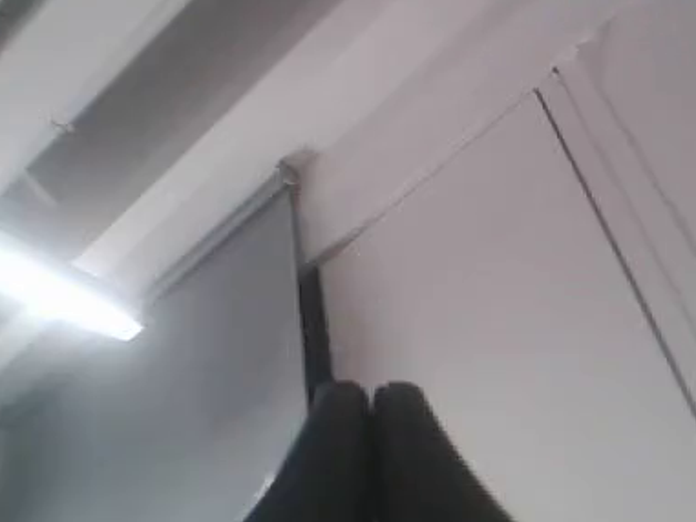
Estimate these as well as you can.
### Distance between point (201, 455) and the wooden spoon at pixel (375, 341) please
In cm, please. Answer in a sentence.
This image doesn't seem to have a wooden spoon in it.

